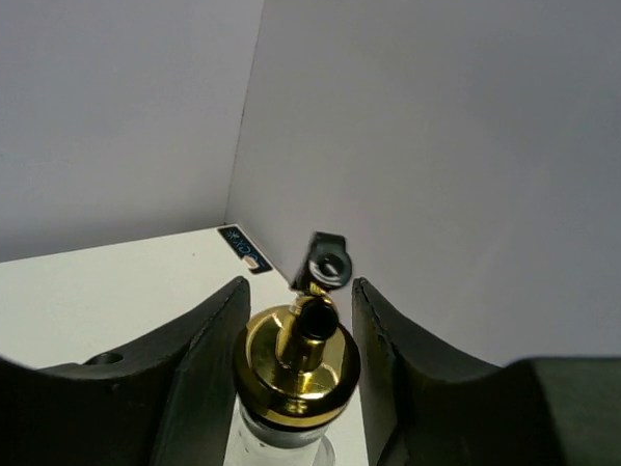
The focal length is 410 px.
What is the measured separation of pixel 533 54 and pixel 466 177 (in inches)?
4.29

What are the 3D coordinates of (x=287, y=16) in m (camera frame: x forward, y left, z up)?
(0.488, 0.028, 0.259)

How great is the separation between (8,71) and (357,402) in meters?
0.477

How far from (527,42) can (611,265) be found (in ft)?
0.599

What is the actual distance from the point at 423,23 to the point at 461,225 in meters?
0.189

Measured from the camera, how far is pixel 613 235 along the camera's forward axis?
0.293m

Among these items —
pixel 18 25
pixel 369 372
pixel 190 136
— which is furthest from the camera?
pixel 190 136

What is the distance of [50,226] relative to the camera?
501 mm

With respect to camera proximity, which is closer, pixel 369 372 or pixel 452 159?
pixel 369 372

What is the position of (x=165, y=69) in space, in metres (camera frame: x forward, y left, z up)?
(0.481, 0.170, 0.193)

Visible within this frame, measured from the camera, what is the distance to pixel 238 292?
0.128 m

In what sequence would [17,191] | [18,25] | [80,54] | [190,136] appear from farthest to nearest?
[190,136], [17,191], [80,54], [18,25]

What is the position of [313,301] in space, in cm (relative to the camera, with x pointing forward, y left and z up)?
(10.9, -0.1, -1.8)

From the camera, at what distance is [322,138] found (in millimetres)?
484

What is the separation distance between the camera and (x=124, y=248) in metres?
0.524

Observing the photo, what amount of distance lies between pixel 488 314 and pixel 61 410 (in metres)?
0.386

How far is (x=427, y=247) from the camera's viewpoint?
1.341 feet

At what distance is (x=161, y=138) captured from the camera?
20.73 inches

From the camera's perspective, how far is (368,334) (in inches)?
4.16

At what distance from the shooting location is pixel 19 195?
1.511ft

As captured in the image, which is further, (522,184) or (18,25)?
(18,25)

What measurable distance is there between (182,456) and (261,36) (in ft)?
1.765

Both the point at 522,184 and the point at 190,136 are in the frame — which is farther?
the point at 190,136
